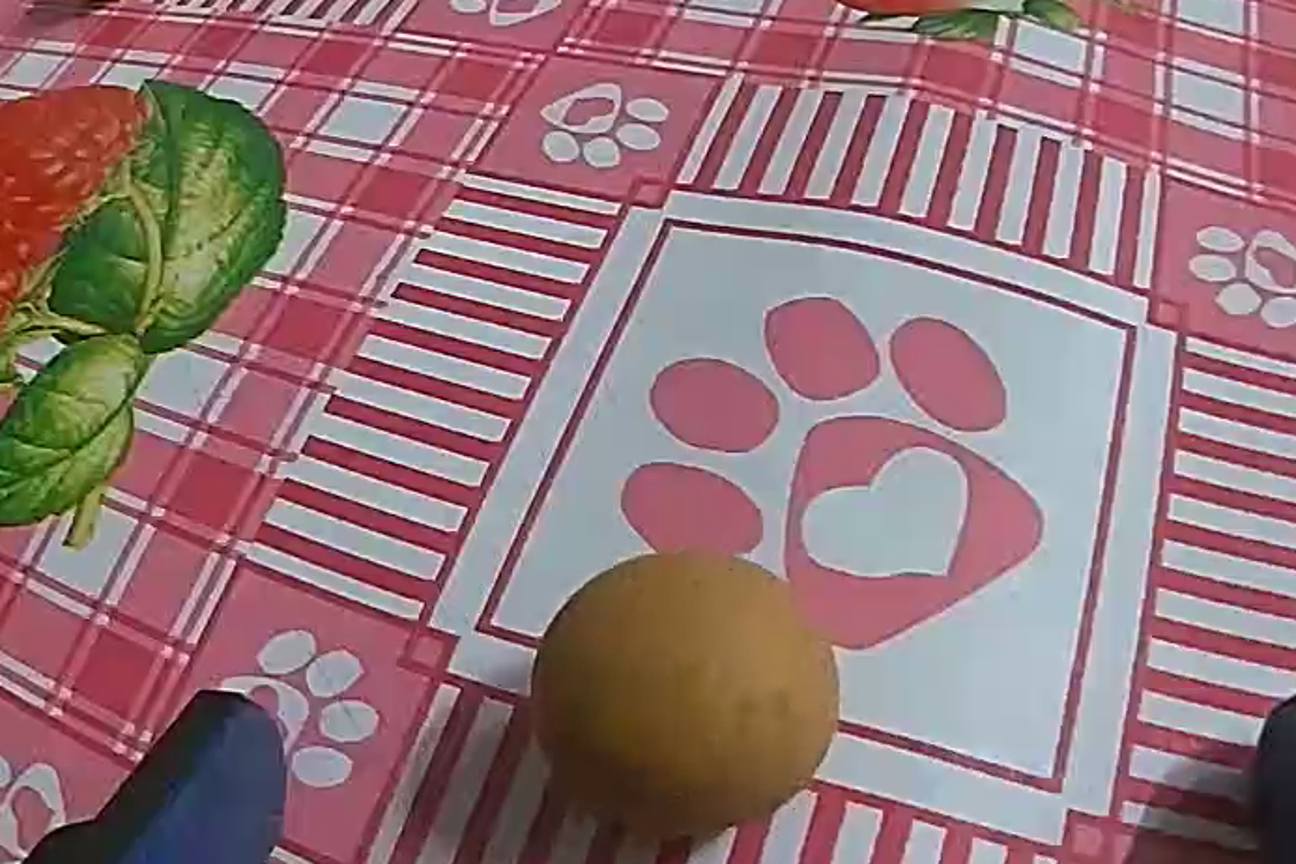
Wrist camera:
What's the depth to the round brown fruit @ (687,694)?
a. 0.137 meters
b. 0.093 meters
b.
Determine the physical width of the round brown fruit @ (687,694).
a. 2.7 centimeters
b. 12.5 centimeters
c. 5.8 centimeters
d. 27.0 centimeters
a.
